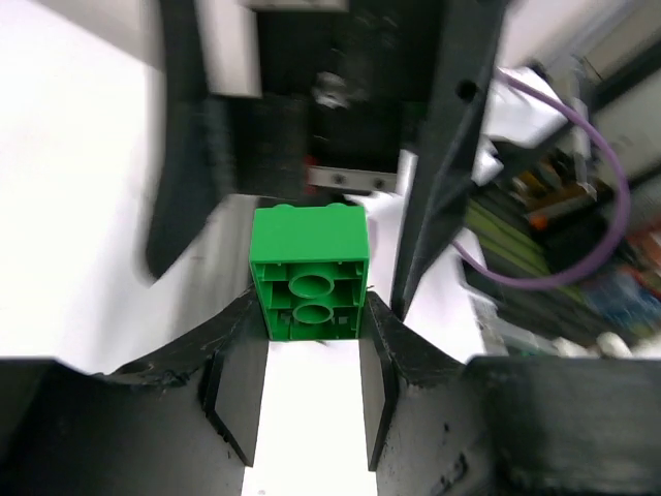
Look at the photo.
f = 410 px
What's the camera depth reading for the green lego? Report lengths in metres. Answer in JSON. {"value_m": 0.108}
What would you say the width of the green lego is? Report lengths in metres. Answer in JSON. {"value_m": 0.032}
